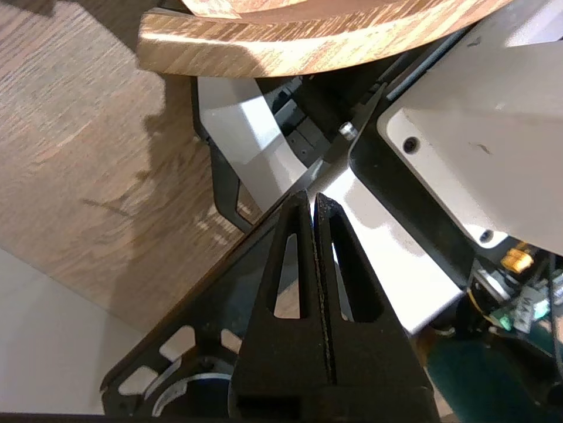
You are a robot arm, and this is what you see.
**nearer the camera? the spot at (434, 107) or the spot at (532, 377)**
The spot at (434, 107)

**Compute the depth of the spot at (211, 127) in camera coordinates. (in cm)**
49.2 cm

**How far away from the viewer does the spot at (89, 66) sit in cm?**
64.3 cm

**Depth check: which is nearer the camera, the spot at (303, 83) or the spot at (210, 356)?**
The spot at (210, 356)

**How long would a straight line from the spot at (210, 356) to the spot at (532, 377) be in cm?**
73.7 cm

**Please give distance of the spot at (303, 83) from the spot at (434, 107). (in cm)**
34.2 cm

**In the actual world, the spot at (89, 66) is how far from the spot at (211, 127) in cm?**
31.3 cm

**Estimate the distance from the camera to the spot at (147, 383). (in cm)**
30.4 cm

